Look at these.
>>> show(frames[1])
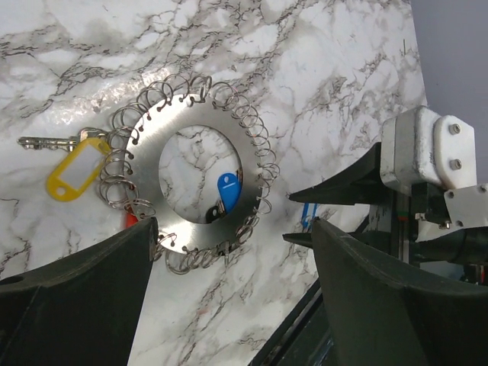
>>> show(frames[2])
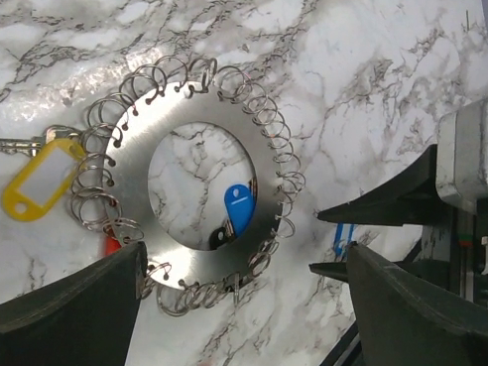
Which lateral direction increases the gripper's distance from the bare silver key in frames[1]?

Right.

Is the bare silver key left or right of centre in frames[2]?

Left.

